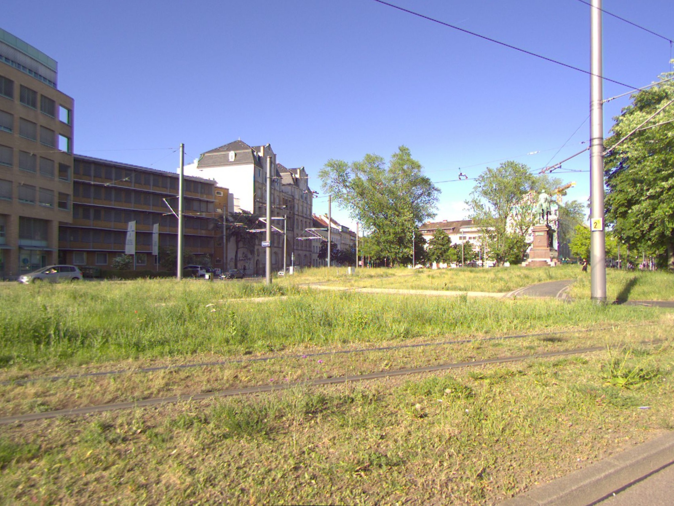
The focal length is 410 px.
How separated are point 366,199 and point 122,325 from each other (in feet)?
222

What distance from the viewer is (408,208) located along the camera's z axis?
238 feet

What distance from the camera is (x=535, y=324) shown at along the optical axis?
10208mm

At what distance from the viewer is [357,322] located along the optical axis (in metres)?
9.23

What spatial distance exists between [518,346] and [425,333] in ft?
6.01

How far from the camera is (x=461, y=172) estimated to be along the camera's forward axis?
1960 centimetres

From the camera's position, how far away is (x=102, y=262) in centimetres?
5946

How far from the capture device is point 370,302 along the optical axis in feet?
40.7

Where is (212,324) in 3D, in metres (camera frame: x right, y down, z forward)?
(-2.57, 1.42, 8.43)

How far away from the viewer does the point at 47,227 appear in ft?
159

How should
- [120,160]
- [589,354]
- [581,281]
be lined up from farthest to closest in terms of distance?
[120,160]
[581,281]
[589,354]

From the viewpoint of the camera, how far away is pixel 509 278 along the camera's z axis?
88.3 ft

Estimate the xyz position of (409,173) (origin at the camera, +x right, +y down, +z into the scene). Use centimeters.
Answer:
(1224, -1311, 7174)

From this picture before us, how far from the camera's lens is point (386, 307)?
482 inches

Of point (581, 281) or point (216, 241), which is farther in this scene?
point (216, 241)

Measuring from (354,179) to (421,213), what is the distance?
14.2 m

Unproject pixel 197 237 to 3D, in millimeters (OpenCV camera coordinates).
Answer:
(-24735, -2611, 72492)

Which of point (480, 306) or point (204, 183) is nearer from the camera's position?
point (480, 306)

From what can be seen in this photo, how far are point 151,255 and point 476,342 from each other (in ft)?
218

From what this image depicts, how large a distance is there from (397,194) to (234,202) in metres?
30.5

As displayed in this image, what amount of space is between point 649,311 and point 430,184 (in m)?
65.0

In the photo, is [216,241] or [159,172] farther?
[216,241]

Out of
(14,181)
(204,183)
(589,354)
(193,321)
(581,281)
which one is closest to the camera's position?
(589,354)
